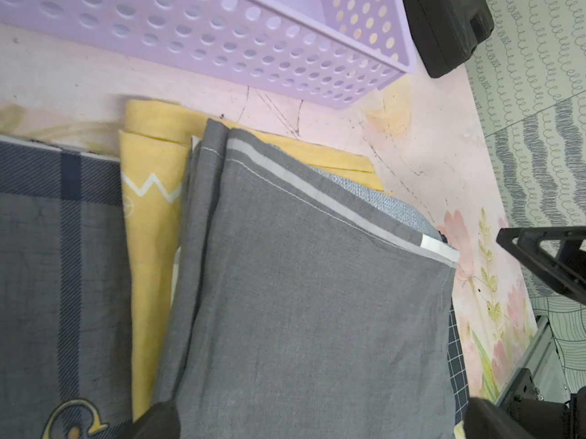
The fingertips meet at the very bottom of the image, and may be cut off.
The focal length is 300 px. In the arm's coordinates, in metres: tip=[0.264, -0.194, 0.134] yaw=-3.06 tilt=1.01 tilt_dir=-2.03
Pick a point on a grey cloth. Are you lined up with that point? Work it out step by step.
Grey cloth: pixel (304, 370)
Where the gripper would land if lowered vertically: (223, 397)
Gap right in the picture ~ 0.050 m
Gap up in the picture ~ 0.011 m
Picture right, in the arm's axes = (cos(yaw), sin(yaw)) = (cos(-3.06), sin(-3.06)) = (-0.997, -0.082)
Picture up, in the arm's axes = (-sin(yaw), cos(yaw)) = (0.082, -0.997)
Move = gap right * picture right + gap up * picture up = 0.050 * (-0.997, -0.082) + 0.011 * (0.082, -0.997) = (-0.049, -0.015) m
Target = tip + move = (0.264, -0.194) + (-0.049, -0.015) = (0.215, -0.209) m
Distance to move = sqrt((-0.049)**2 + (-0.015)**2) = 0.051 m
Lined up (within 0.02 m)? 0.051 >= 0.02, so no
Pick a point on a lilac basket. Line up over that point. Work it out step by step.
Lilac basket: pixel (310, 41)
Where the gripper would land if lowered vertically: (223, 397)
Gap right in the picture ~ 0.021 m
Gap up in the picture ~ 0.207 m
Picture right, in the arm's axes = (cos(yaw), sin(yaw)) = (cos(-3.06), sin(-3.06)) = (-0.997, -0.082)
Picture up, in the arm's axes = (-sin(yaw), cos(yaw)) = (0.082, -0.997)
Move = gap right * picture right + gap up * picture up = 0.021 * (-0.997, -0.082) + 0.207 * (0.082, -0.997) = (-0.004, -0.208) m
Target = tip + move = (0.264, -0.194) + (-0.004, -0.208) = (0.260, -0.402) m
Distance to move = sqrt((-0.004)**2 + (-0.208)**2) = 0.208 m
Lined up before the move (within 0.02 m)? 0.208 >= 0.02, so no
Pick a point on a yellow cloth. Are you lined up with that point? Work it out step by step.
Yellow cloth: pixel (162, 125)
Where the gripper would land if lowered vertically: (223, 397)
Gap right in the picture ~ -0.048 m
Gap up in the picture ~ 0.137 m
Picture right, in the arm's axes = (cos(yaw), sin(yaw)) = (cos(-3.06), sin(-3.06)) = (-0.997, -0.082)
Picture up, in the arm's axes = (-sin(yaw), cos(yaw)) = (0.082, -0.997)
Move = gap right * picture right + gap up * picture up = -0.048 * (-0.997, -0.082) + 0.137 * (0.082, -0.997) = (0.059, -0.133) m
Target = tip + move = (0.264, -0.194) + (0.059, -0.133) = (0.323, -0.327) m
Distance to move = sqrt(0.059**2 + (-0.133)**2) = 0.145 m
Lined up (within 0.02 m)? 0.145 >= 0.02, so no
